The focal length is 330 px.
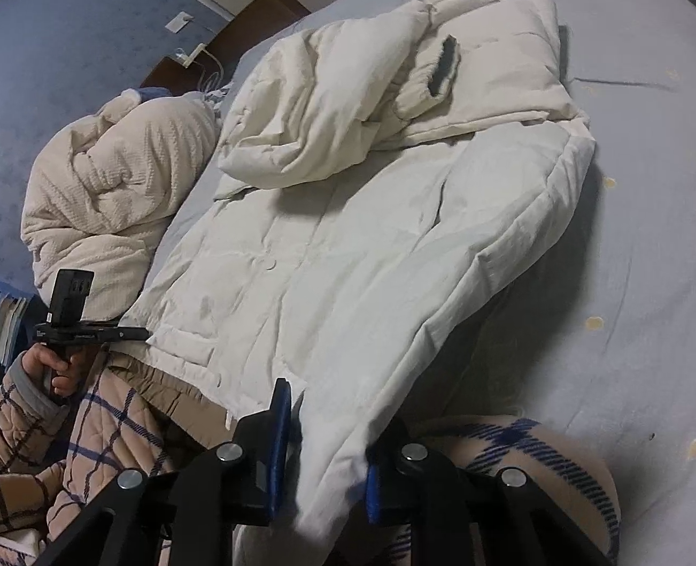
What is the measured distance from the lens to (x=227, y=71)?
1.31m

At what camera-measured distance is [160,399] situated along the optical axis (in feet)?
1.12

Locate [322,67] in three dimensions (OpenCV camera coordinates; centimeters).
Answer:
(-2.2, -22.7, 29.2)

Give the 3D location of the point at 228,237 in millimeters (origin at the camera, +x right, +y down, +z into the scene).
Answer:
(-162, -64, 426)

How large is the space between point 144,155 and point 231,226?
1.870 ft

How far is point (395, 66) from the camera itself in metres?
0.26

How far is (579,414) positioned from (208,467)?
18.8 centimetres

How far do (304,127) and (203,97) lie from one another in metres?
1.29

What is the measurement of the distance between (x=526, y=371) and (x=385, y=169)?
0.22m

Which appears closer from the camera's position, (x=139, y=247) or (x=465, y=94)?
(x=465, y=94)

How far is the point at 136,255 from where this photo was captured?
0.74 m

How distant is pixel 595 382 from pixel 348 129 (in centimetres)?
26.3

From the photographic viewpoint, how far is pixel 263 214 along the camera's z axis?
0.40 m

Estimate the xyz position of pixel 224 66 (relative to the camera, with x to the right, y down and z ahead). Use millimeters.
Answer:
(-599, -1126, 1332)

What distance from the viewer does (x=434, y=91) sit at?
252 millimetres

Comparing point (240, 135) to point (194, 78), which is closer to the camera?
point (240, 135)

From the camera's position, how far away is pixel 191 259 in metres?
0.47

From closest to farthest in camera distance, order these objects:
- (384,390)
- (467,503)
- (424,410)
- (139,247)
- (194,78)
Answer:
1. (467,503)
2. (384,390)
3. (424,410)
4. (139,247)
5. (194,78)

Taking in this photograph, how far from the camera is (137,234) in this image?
2.567 ft

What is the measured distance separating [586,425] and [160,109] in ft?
3.63

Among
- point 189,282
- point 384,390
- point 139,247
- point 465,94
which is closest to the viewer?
point 384,390

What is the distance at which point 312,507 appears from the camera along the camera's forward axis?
7.3 cm

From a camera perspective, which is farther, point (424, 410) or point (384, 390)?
point (424, 410)
